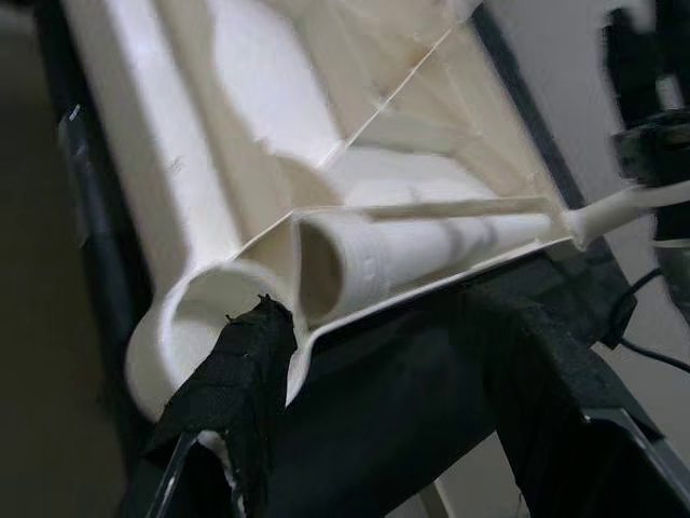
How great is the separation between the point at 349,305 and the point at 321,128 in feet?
0.45

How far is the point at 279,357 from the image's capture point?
0.290 ft

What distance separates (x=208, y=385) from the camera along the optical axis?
0.222 feet

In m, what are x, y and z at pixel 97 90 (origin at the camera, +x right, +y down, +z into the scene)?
(-0.126, -0.085, 0.217)

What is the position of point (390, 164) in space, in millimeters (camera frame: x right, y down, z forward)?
(30, -75, 341)

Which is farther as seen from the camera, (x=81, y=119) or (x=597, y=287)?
(x=597, y=287)

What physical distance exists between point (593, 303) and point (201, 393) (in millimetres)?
512

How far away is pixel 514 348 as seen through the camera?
0.08m

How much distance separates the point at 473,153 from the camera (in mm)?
430

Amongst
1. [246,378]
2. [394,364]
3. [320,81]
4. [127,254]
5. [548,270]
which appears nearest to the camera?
[246,378]

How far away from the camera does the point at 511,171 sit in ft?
1.49

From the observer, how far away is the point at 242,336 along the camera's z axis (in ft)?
0.27

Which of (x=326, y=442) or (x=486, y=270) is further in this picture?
(x=486, y=270)

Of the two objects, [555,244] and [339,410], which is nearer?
[339,410]

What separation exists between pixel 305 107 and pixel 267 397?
0.828ft

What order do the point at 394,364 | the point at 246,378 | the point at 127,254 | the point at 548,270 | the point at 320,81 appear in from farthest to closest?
the point at 548,270
the point at 320,81
the point at 394,364
the point at 127,254
the point at 246,378

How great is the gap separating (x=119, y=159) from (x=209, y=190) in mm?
45

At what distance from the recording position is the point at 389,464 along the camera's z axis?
0.745ft

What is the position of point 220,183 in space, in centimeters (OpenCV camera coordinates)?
(-6.5, -3.9, 21.9)

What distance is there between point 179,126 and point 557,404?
0.21 meters

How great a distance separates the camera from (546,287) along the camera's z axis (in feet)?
1.40

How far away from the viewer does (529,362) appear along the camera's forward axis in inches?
2.89
